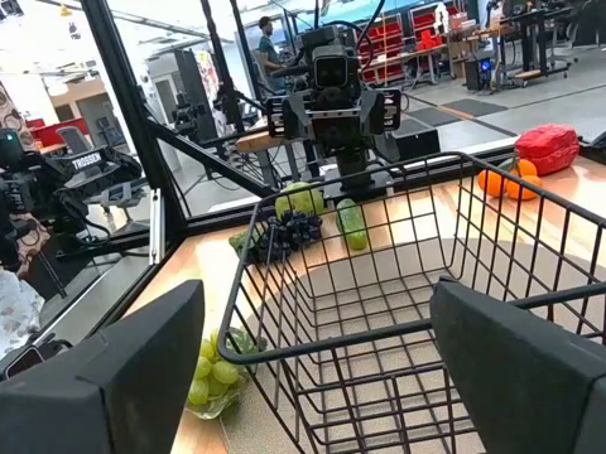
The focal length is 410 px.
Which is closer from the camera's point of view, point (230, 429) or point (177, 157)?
point (230, 429)

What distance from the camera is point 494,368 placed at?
82 millimetres

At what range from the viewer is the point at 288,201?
2.231ft

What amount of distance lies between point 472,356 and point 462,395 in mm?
13

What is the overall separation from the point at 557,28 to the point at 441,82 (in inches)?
59.44

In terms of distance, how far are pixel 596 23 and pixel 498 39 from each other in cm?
134.1

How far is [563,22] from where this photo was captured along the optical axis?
5313 mm

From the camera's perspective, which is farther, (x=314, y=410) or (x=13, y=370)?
(x=13, y=370)

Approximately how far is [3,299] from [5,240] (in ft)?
3.936

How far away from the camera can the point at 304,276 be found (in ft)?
1.765

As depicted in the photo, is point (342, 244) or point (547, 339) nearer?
point (547, 339)

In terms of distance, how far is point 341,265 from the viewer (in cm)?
53.8

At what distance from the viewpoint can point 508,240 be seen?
50.4cm

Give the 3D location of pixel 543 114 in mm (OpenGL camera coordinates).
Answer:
(2442, 1151, -4200)

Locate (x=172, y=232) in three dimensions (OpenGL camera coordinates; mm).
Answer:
(-266, -11, -812)

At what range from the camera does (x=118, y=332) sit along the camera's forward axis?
7.0 centimetres

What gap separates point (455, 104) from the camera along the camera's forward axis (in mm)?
5053
